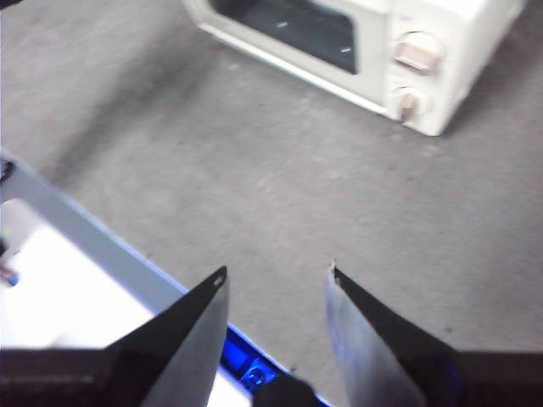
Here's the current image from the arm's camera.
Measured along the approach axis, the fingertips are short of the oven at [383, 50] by 27.0 centimeters.
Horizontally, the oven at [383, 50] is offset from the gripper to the right.
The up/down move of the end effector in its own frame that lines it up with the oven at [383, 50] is 7.5 centimeters up.
